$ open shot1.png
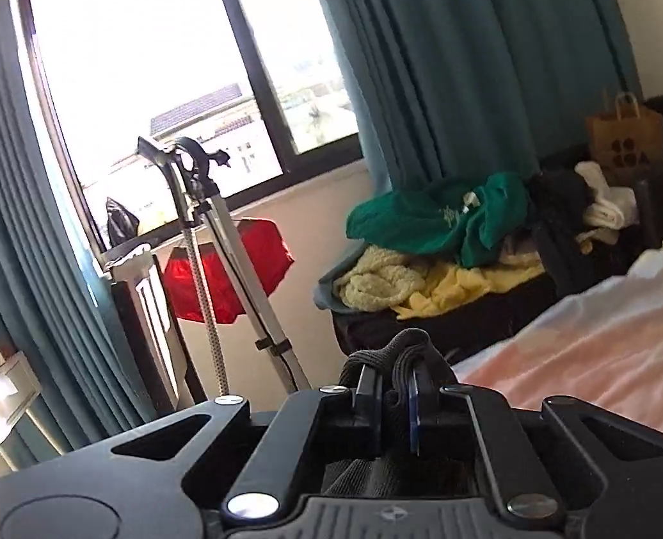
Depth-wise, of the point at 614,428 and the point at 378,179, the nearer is the point at 614,428.
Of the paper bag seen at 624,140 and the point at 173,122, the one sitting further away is the point at 173,122.
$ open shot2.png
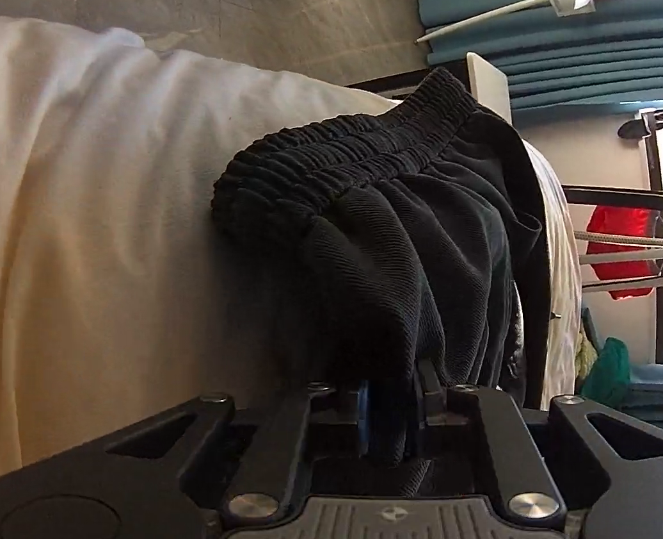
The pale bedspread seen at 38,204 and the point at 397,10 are 2.0m apart.
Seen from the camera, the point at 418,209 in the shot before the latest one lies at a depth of 1.5m.
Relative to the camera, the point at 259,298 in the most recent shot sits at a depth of 0.2m.
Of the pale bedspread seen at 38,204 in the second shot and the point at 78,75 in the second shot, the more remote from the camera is the point at 78,75 in the second shot.
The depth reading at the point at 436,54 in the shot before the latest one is 1.5m.
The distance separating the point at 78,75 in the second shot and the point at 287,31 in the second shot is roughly 1.2m.
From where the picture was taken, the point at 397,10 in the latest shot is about 1.8m away.
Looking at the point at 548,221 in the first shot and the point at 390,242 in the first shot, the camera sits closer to the point at 548,221 in the first shot.
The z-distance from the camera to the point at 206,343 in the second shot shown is 0.2m.
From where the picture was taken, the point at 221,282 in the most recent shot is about 0.2m away.
